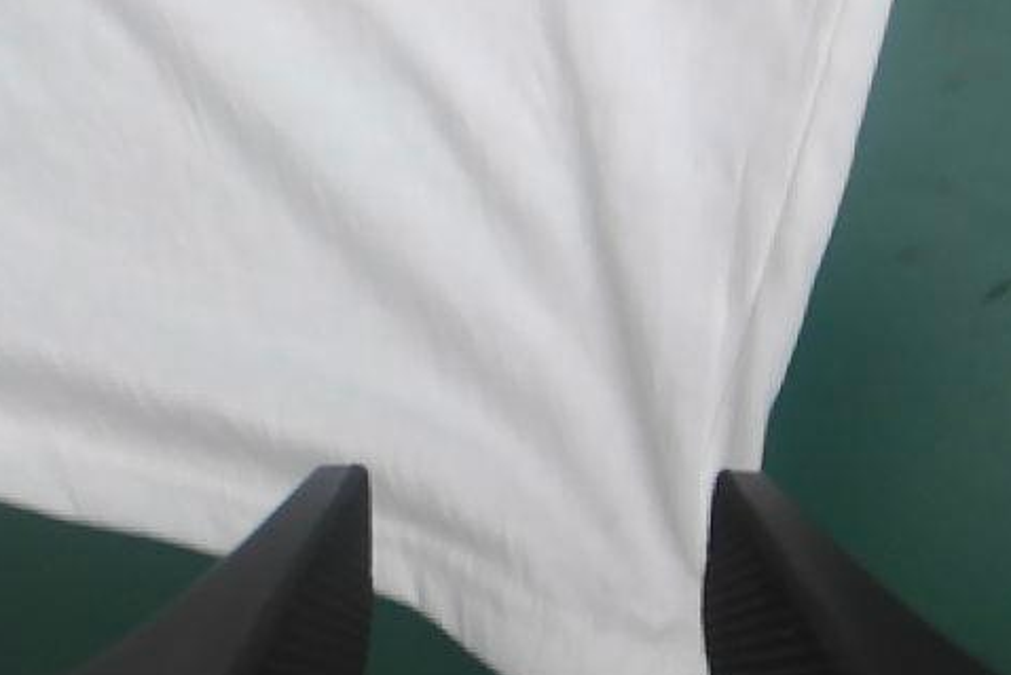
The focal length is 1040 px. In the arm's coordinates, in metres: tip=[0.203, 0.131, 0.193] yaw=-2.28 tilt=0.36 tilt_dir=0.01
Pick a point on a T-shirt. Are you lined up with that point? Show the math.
T-shirt: at (383, 128)
Spot straight below the gripper: (652, 373)
Offset right in the picture ≈ -0.062 m
Offset up in the picture ≈ 0.052 m
Picture right, in the arm's axes = (cos(yaw), sin(yaw)) = (cos(-2.28), sin(-2.28)) = (-0.651, -0.759)
Picture up, in the arm's axes = (-sin(yaw), cos(yaw)) = (0.759, -0.651)
Move = offset right * picture right + offset up * picture up = -0.062 * (-0.651, -0.759) + 0.052 * (0.759, -0.651) = (0.080, 0.013) m
New position = tip + move = (0.203, 0.131) + (0.080, 0.013) = (0.283, 0.144) m
Distance to move = sqrt(0.080^2 + 0.013^2) = 0.081 m
Lined up (within 0.02 m)? 0.081 >= 0.02, so no
